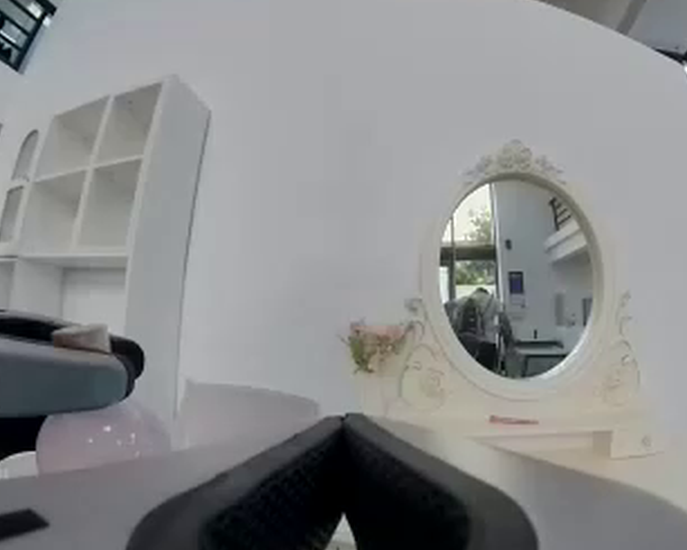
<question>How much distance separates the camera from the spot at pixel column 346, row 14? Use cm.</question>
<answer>115.4 cm.</answer>
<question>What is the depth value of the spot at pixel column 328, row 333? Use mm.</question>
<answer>980 mm.</answer>
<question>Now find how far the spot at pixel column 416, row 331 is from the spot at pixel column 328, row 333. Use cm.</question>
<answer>25.1 cm.</answer>
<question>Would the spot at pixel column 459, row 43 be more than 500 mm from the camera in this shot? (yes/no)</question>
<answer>Yes.</answer>
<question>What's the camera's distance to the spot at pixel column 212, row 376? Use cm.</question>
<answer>106.1 cm.</answer>
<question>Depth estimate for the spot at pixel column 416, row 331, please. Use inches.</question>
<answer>35.7 in.</answer>
